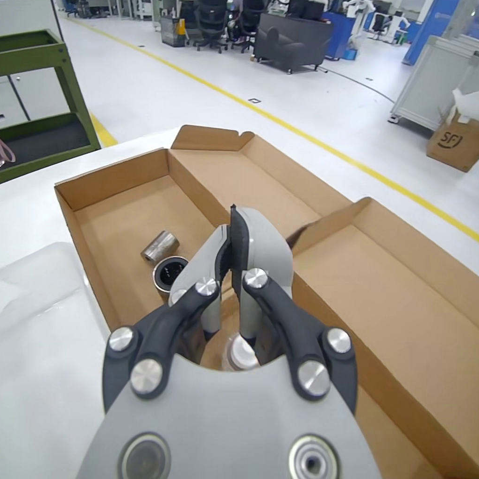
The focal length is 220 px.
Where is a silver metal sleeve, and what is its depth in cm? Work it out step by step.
Location: (159, 245)
Endpoints: (148, 261), (174, 235)
Apparent size = √((174 - 148)² + (261 - 235)²) = 37 px
Physical size ≈ 5.7 cm
Depth = focal length · physical size / apparent size = 220 · 5.7 / 37 = 33.9 cm
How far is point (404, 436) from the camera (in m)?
0.237
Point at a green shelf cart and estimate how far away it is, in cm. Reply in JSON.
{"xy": [77, 93], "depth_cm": 67.8}
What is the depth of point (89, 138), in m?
0.781
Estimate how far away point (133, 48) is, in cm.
330.5
